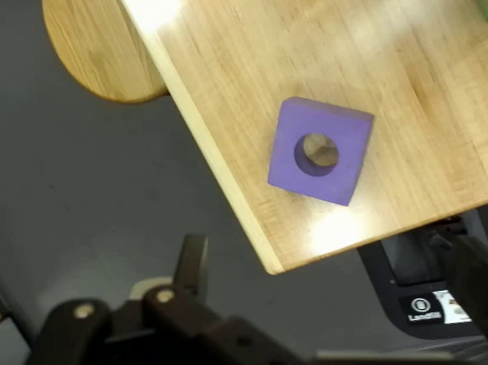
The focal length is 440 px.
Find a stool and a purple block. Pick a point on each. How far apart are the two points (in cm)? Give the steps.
Stool: pixel (103, 40), depth: about 84.0 cm
Purple block: pixel (353, 157), depth: about 37.2 cm
Gap across the image: about 45.2 cm
Depth gap = 84.0 - 37.2 = 46.8 cm
Straight-line distance = sqrt(gap across the image^2 + depth gap^2) = sqrt(45.2^2 + 46.8^2) = 65.1 cm
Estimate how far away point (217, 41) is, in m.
0.42
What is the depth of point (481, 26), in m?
0.34
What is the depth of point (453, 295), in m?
0.16
